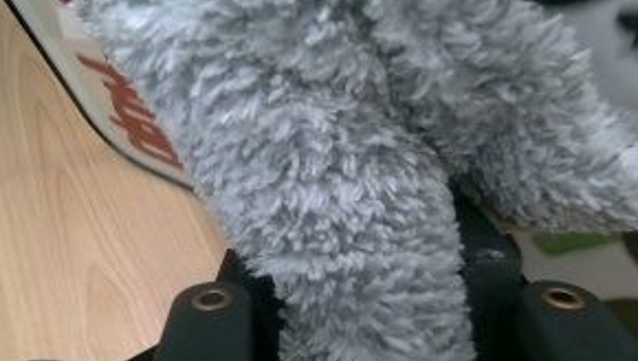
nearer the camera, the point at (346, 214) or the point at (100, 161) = The point at (346, 214)
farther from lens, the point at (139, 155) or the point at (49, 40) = The point at (139, 155)
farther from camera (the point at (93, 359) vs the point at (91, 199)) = The point at (91, 199)
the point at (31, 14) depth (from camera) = 17 cm
